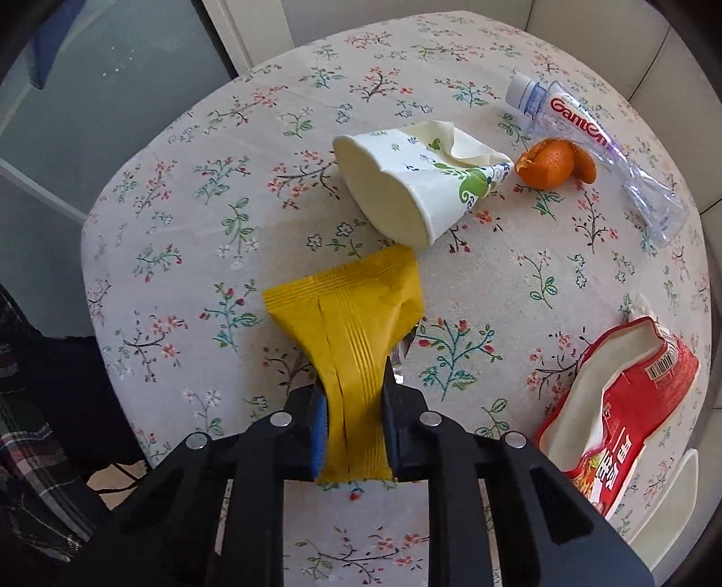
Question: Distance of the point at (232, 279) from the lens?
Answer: 15.8 centimeters from the camera.

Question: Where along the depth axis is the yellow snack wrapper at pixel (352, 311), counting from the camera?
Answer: Roughly 11.7 centimeters from the viewpoint.

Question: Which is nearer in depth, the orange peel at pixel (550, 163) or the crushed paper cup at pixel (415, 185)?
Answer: The crushed paper cup sits closer.

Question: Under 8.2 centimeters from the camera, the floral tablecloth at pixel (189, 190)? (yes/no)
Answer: no

